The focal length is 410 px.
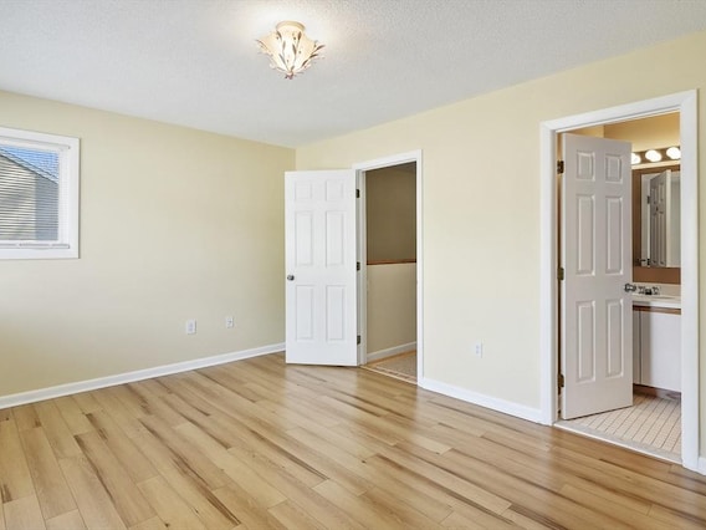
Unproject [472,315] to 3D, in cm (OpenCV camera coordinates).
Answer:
(97, 40, 327)

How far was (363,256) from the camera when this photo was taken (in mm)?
4355

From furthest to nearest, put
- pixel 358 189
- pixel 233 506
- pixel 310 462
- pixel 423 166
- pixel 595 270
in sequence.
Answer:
pixel 358 189, pixel 423 166, pixel 595 270, pixel 310 462, pixel 233 506

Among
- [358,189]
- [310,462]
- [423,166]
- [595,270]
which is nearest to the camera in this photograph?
[310,462]

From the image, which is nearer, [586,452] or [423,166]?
[586,452]

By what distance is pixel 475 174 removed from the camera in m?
3.22

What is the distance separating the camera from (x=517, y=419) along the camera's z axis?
2.91m

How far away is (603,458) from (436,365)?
55.4 inches

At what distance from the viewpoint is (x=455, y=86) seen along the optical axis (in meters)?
2.99

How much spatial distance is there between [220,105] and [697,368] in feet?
12.3

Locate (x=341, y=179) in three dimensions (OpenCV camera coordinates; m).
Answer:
(-0.12, -0.90, 4.29)

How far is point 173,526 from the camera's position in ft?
5.85

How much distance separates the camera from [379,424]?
284cm

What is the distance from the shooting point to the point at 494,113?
3.09m

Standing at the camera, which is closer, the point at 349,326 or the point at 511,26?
the point at 511,26

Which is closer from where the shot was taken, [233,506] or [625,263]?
[233,506]

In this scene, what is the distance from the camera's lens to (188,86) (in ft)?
9.92

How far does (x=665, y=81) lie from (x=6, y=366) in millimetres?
4909

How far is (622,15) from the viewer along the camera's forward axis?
81.0 inches

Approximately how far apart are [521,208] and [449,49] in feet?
3.95

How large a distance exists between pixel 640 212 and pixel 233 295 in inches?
165

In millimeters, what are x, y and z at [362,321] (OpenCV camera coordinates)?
(101, 605, 4363)

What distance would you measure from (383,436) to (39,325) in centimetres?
288
